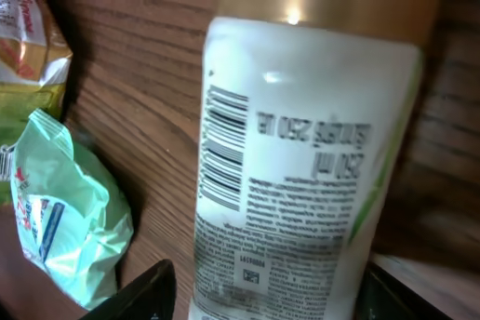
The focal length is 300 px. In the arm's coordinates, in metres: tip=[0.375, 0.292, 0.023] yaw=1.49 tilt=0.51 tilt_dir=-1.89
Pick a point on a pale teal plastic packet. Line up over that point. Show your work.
Pale teal plastic packet: at (72, 206)
Going straight down, the gripper lands at: (263, 276)
Offset right in the picture ~ -0.112 m
Offset up in the picture ~ -0.003 m
Picture right, in the arm's axes = (cos(yaw), sin(yaw)) = (cos(1.49), sin(1.49)) = (0.081, 0.997)
Picture up, in the arm's axes = (-sin(yaw), cos(yaw)) = (-0.997, 0.081)
Move = offset right * picture right + offset up * picture up = -0.112 * (0.081, 0.997) + (-0.003) * (-0.997, 0.081) = (-0.006, -0.112) m
New position = tip + move = (0.375, 0.292) + (-0.006, -0.112) = (0.369, 0.180) m
Distance to move = sqrt((-0.006)**2 + (-0.112)**2) = 0.112 m
Lined up already (within 0.02 m)? 0.112 >= 0.02, so no
